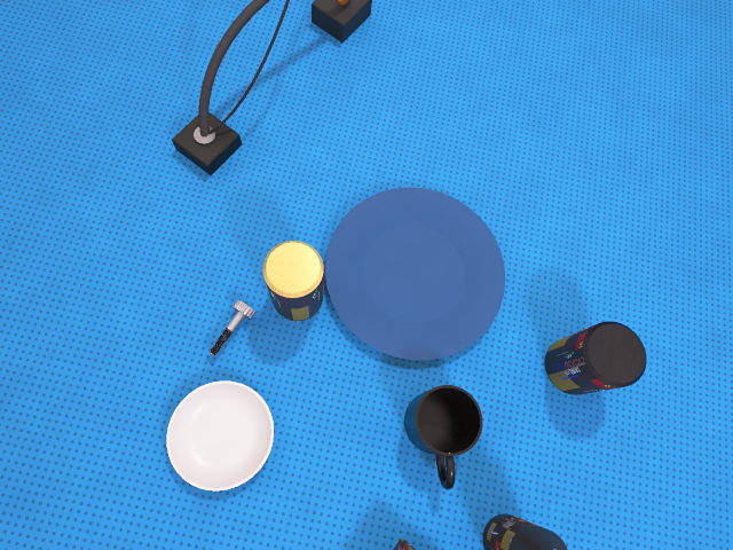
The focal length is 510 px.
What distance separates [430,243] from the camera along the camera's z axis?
70.5cm

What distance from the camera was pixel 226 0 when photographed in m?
0.807

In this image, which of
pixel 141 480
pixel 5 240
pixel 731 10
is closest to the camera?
pixel 141 480

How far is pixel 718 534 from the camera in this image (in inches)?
24.56

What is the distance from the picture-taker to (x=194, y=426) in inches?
23.85

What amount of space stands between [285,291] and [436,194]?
281 mm

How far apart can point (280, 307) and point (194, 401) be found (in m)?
0.150

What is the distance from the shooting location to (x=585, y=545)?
607 mm

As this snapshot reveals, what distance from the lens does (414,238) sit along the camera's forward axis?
0.705 metres

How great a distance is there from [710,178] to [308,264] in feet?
2.117

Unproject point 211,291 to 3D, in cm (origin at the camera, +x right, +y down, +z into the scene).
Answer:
(-20.1, 2.2, 66.2)

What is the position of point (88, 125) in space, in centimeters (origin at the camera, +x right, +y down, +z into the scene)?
(-39.1, -21.0, 72.0)

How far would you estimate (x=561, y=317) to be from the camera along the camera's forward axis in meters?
0.692

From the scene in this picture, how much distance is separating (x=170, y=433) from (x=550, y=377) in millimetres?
469

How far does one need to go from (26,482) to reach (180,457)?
0.172 m

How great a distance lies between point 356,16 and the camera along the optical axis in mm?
782

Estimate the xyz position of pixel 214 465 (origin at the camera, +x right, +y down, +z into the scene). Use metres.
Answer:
(-0.176, 0.222, 0.595)

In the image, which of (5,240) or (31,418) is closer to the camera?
(31,418)

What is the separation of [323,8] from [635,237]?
1.873 feet

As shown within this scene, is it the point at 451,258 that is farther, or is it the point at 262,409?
the point at 451,258

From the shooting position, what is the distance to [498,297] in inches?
26.56

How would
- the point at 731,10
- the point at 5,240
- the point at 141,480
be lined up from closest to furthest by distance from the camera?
the point at 141,480 < the point at 5,240 < the point at 731,10
